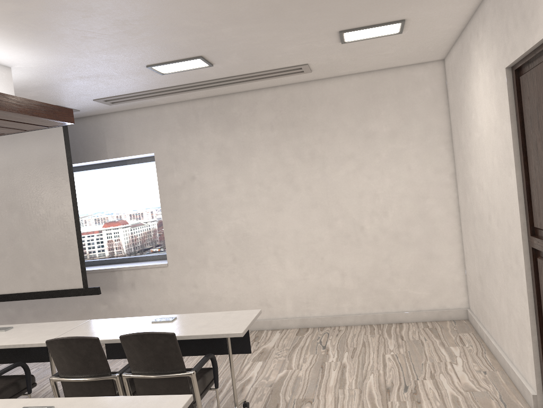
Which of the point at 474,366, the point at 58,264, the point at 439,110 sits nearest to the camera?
the point at 474,366

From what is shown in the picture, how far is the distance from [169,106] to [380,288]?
3.40 metres

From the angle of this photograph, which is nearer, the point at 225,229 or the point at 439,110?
the point at 439,110

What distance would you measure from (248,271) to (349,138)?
202 cm

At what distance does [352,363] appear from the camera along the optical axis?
4429 mm

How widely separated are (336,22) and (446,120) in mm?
2255

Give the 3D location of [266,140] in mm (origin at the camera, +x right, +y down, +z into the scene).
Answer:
(-55, -770, 5694)

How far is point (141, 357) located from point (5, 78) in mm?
2467

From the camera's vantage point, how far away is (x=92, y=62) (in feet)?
12.8

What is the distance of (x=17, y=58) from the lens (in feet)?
11.8

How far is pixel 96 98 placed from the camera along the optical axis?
5198mm

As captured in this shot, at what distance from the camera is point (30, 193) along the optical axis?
18.6ft

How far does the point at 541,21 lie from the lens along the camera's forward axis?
2.46 metres

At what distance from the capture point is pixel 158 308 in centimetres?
610

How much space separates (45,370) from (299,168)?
12.0ft

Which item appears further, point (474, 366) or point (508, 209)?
point (474, 366)

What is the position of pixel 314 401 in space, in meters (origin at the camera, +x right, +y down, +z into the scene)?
(0.34, 1.57, 3.75)

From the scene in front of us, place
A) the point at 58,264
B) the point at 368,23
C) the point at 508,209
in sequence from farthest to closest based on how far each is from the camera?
the point at 58,264 > the point at 368,23 > the point at 508,209

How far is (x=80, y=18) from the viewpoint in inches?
118

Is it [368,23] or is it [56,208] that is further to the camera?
[56,208]

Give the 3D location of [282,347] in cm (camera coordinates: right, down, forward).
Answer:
(12, 155, 511)

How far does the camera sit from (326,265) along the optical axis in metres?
5.63

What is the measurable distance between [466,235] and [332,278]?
5.20 feet
